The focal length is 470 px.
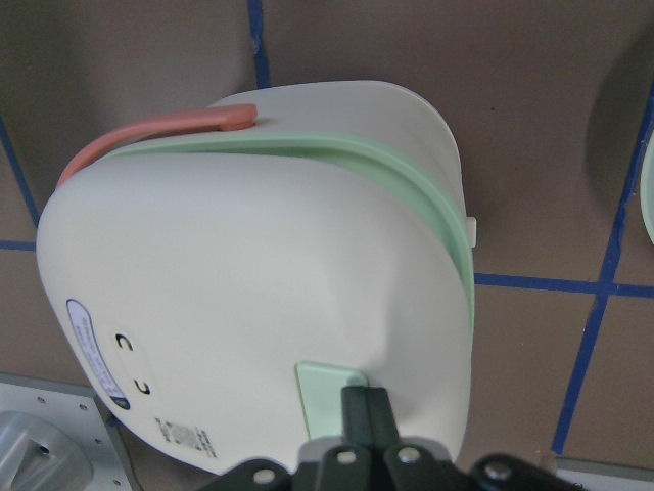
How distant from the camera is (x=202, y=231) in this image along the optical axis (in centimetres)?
15.9

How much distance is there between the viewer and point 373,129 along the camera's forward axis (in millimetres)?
185

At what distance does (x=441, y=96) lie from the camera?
0.303 meters

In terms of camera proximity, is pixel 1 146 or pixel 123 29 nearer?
pixel 123 29

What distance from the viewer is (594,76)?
278 millimetres

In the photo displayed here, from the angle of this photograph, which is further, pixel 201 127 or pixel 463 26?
pixel 463 26

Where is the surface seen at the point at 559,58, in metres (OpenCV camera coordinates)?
(0.134, -0.108, 0.278)

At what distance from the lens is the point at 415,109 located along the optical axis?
260 millimetres

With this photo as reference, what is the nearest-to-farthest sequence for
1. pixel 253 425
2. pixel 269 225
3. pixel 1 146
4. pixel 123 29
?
pixel 269 225
pixel 253 425
pixel 123 29
pixel 1 146

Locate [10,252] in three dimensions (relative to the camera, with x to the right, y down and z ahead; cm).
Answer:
(-32.1, 1.0, 46.9)

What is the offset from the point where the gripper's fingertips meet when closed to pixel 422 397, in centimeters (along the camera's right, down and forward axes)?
(2.1, -0.5, 0.8)

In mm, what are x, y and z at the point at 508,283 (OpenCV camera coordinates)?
(133, 31, 358)

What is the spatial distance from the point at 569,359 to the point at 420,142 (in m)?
0.269

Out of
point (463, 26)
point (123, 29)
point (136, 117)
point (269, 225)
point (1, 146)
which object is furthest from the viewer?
point (1, 146)

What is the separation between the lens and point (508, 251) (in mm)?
345

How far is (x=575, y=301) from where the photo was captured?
1.155 feet

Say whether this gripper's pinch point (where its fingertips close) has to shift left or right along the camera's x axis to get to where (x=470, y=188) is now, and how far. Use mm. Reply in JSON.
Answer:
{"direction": "right", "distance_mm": 85}

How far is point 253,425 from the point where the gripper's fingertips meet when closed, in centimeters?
5.4

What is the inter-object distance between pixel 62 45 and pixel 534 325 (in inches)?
16.31

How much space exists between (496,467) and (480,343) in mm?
301

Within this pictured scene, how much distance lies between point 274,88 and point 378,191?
17.1 centimetres

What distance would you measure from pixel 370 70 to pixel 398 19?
3.4cm

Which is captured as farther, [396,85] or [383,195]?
[396,85]

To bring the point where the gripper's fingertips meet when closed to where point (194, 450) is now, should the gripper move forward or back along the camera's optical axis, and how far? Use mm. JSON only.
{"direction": "forward", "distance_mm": 58}

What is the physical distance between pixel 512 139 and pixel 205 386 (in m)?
0.239

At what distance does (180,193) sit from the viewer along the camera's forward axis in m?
0.164

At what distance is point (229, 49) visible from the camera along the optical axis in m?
0.318
